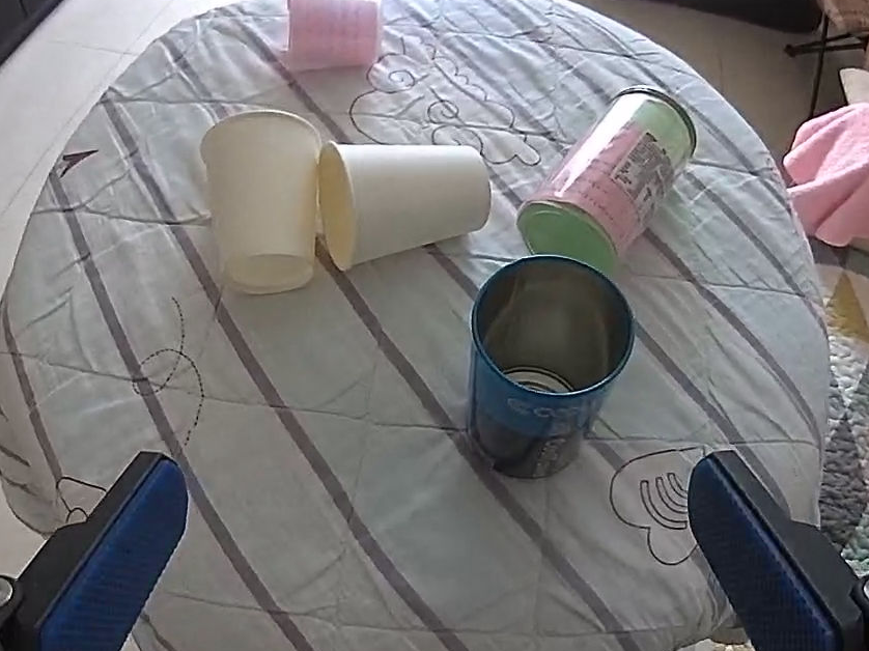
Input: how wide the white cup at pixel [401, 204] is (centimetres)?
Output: 5.7cm
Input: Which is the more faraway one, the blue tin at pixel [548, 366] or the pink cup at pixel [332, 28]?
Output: The pink cup
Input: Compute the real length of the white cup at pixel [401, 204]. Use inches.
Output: 3.8in
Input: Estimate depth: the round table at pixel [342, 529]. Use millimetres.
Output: 300mm
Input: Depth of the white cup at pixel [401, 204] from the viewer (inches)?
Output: 13.5in
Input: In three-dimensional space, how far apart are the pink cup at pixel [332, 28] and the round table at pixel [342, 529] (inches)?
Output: 13.0in
